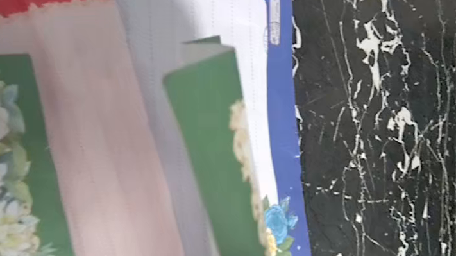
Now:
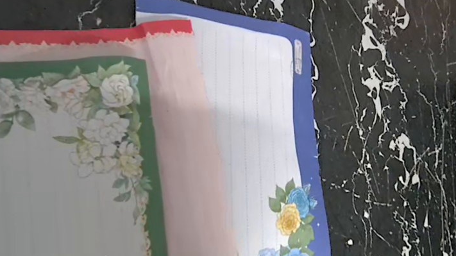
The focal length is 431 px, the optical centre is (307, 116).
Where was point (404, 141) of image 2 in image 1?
[405, 117]
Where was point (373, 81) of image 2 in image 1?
[371, 42]
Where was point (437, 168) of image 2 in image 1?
[439, 144]
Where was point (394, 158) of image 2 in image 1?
[392, 140]
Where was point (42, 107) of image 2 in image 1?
out of view
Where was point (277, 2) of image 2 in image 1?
out of view
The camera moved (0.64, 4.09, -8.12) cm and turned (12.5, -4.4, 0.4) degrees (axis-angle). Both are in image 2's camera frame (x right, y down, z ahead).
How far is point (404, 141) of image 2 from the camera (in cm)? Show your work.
Match in image 1: (405, 117)
Lens distortion: small
Without the rotation = (405, 117) rotated by (-12.5, 4.4, -0.4) degrees = (444, 213)
Shift in y = 213 − 141 = 72 px
Pixels from centre = 213 − 116 = 97 px
Depth = (focal length × move down − pixels from centre × move ahead) ÷ shift = (431 × 4.09 − 97 × (-8.12)) ÷ 72 = (1762.79 − (-787.64)) ÷ 72 = 2550.43 ÷ 72 = 35.4 cm
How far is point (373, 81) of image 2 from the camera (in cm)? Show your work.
Match in image 1: (371, 42)
Lens distortion: small
Without the rotation = (371, 42) rotated by (-12.5, 4.4, -0.4) degrees = (404, 136)
Shift in y = 136 − 81 = 55 px
Pixels from centre = 136 − 116 = 20 px
Depth = (focal length × move down − pixels from centre × move ahead) ÷ shift = (431 × 4.09 − 20 × (-8.12)) ÷ 55 = (1762.79 − (-162.4)) ÷ 55 = 1925.19 ÷ 55 = 35.0 cm
